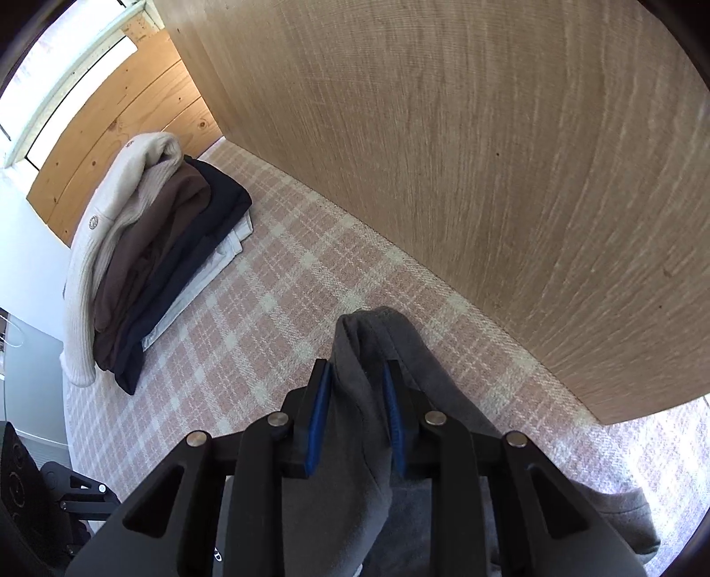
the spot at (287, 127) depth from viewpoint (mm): 171
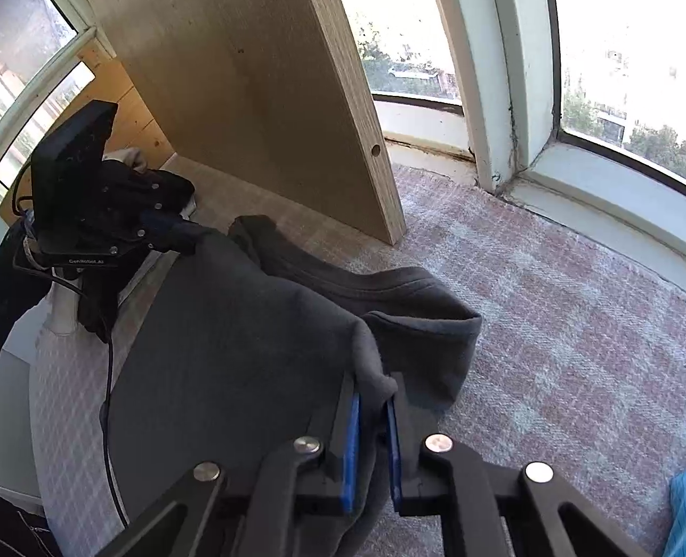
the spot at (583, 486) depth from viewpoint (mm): 101
